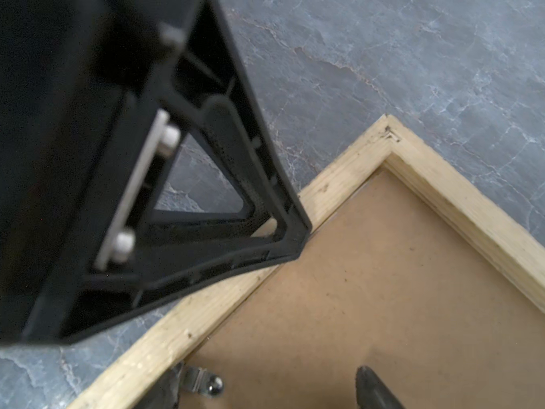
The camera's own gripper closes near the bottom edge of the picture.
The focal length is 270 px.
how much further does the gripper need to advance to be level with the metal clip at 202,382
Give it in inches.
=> around 0.3 inches
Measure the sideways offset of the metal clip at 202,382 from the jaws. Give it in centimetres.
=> 2.4 centimetres to the left
